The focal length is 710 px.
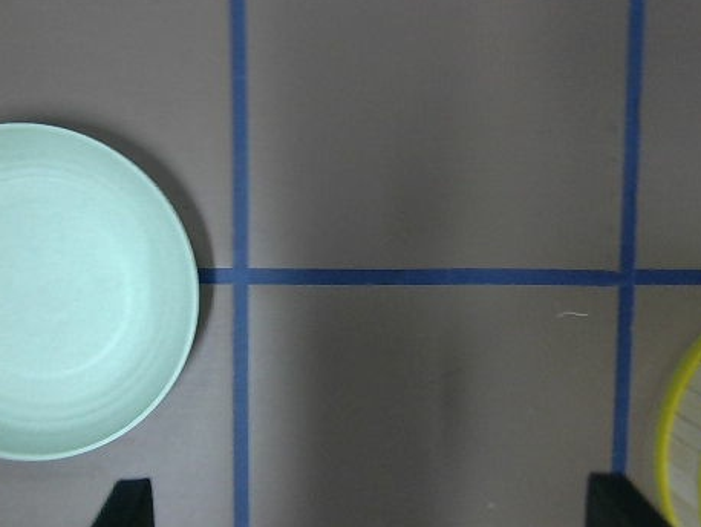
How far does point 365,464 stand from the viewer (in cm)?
46.2

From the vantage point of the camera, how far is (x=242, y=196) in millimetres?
436

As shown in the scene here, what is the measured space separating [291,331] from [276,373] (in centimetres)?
2.8

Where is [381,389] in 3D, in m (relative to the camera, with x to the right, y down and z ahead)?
(0.020, 0.080, 0.457)

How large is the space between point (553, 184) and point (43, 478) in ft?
1.225

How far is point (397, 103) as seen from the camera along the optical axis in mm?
436

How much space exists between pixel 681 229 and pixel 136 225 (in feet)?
1.117

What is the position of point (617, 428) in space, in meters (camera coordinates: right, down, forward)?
(0.171, 0.105, 0.469)

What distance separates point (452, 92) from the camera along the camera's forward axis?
1.436 feet

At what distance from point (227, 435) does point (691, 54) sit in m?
0.376

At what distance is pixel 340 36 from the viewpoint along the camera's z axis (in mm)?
429

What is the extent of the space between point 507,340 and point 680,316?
11.1cm

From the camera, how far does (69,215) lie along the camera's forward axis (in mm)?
426

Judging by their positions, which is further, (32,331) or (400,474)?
(400,474)

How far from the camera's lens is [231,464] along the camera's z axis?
17.96 inches

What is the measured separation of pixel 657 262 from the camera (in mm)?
459

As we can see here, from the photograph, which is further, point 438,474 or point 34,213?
point 438,474

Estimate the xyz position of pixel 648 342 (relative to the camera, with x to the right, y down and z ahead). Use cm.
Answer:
(18.9, 5.0, 46.4)

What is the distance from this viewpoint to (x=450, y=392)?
0.460 metres

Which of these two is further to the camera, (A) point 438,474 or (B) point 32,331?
(A) point 438,474

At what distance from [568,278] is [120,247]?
0.923 feet
